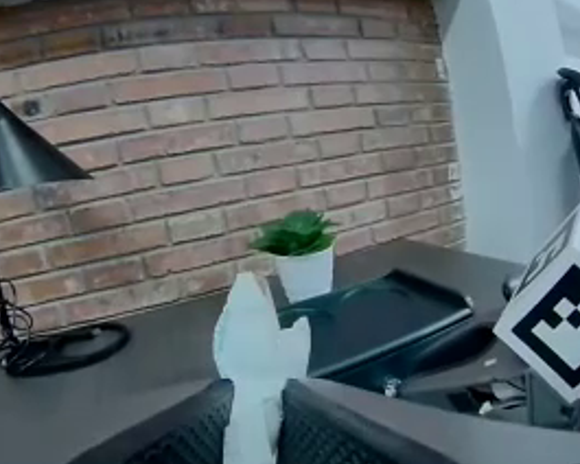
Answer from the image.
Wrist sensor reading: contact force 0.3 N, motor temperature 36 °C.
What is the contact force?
0.3 N

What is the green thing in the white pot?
It is a small leafy plant.

For this photo, is pixel <386, 335> or the black desk lamp at pixel <22, 152> closer to the camera?
Pixel <386, 335>.

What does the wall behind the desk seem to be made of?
Reddish-brown bricks.

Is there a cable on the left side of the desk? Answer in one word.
Yes

